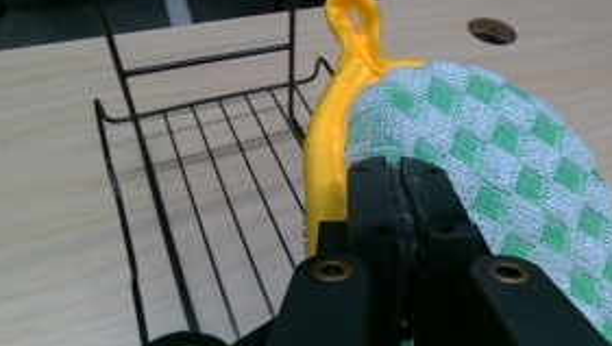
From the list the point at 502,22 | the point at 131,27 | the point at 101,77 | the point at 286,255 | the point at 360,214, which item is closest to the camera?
the point at 360,214

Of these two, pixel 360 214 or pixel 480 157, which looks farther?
pixel 480 157

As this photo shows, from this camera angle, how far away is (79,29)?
163.9cm

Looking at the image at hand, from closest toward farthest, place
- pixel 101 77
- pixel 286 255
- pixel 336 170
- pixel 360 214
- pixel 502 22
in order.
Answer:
pixel 360 214, pixel 336 170, pixel 286 255, pixel 101 77, pixel 502 22

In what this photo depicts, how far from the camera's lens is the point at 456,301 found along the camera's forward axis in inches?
3.06

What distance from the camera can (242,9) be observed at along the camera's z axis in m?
1.68

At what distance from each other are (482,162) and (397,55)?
0.31m

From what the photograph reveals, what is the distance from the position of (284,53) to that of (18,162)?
8.41 inches

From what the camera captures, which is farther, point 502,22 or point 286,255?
point 502,22

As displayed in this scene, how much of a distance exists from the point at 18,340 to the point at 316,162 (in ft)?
0.68

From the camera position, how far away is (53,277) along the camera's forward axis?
0.886 ft

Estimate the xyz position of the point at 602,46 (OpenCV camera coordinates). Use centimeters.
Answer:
(29.9, -12.8, 44.7)

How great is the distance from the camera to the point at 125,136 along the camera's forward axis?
34.4cm

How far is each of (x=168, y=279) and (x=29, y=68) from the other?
0.23 meters

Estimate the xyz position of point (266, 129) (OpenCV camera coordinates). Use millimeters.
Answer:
(-28, -32, 352)

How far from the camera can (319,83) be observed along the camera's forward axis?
0.39m

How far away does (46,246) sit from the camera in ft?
0.93

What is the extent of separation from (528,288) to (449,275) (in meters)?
0.01

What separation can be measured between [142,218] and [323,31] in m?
0.25

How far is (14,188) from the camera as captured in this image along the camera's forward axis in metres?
0.31

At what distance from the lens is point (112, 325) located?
0.828 feet

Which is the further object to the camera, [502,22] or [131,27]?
[131,27]

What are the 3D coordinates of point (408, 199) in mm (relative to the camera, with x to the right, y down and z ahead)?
(21, 5, 94)
